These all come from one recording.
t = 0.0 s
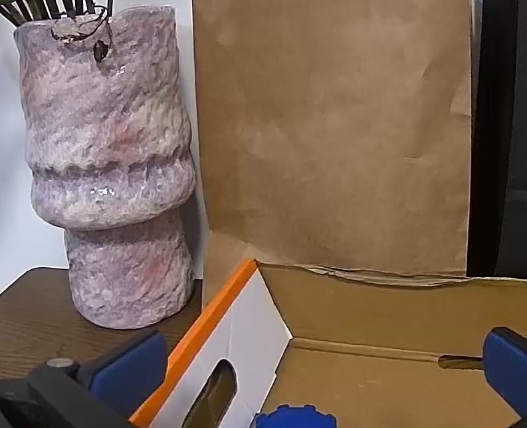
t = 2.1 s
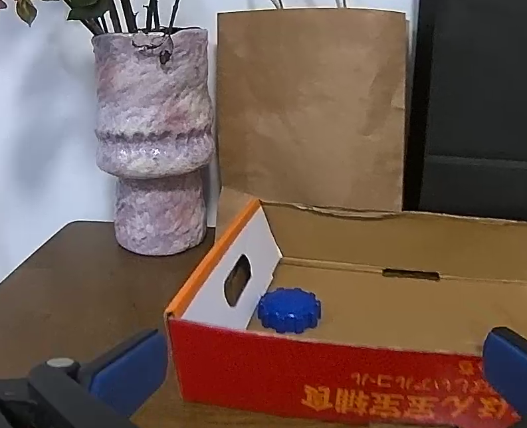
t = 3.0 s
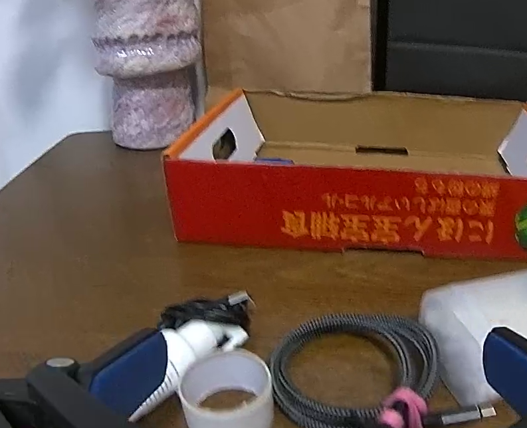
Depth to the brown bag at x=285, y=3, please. 21.8 inches
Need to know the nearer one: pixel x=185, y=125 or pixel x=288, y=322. pixel x=288, y=322
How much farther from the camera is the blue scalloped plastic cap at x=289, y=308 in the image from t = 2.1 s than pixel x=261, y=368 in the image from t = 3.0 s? 7.2 inches
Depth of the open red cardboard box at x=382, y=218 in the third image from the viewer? 13.7 inches
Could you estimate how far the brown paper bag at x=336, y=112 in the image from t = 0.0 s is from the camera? 13.3 inches
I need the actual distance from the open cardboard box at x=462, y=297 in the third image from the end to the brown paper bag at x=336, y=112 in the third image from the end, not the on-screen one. 6.0 inches
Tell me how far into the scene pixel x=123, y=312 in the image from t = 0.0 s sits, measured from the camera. 15.0 inches
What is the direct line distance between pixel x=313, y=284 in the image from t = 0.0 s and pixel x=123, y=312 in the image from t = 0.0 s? 6.2 inches
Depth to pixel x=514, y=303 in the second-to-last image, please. 17.3 inches
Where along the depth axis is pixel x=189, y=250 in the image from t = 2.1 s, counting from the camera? 22.3 inches
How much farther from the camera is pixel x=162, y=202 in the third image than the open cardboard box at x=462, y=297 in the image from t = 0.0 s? 6.3 inches
